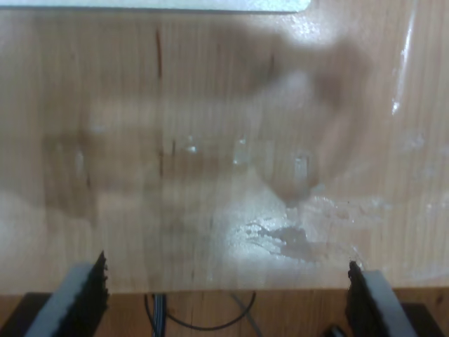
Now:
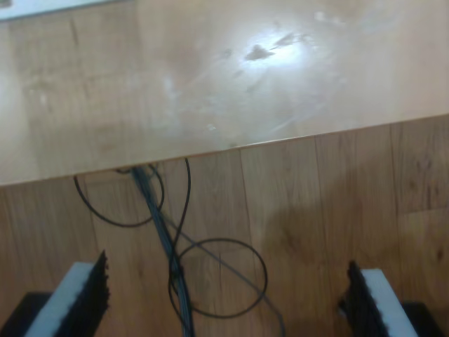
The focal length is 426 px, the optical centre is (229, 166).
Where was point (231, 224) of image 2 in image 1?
hidden
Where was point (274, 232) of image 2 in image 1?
hidden
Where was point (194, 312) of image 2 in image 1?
[169, 320]
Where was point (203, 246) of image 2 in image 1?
hidden
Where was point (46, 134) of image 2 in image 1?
[73, 221]
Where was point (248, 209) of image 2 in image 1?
hidden
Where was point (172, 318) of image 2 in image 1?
[144, 322]
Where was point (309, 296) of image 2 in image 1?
[296, 323]
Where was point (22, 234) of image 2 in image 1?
out of view
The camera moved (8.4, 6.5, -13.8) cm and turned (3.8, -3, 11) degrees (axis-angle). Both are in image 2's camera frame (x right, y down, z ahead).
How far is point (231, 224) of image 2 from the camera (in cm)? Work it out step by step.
In image 1: hidden, so can't triangulate
Depth ≈ 113.0 cm
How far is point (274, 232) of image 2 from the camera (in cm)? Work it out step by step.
In image 1: hidden, so can't triangulate
Depth ≈ 114.3 cm
